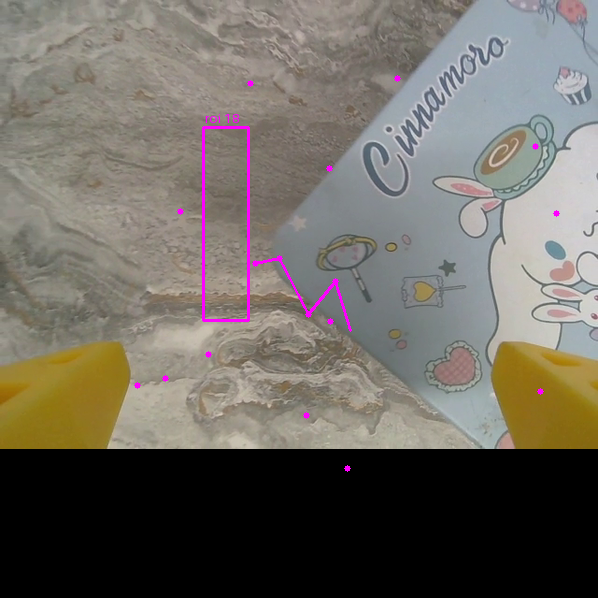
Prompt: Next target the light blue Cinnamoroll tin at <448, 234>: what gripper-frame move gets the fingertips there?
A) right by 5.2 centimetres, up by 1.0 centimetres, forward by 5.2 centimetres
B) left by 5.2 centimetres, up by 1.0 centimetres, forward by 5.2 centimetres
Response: A) right by 5.2 centimetres, up by 1.0 centimetres, forward by 5.2 centimetres

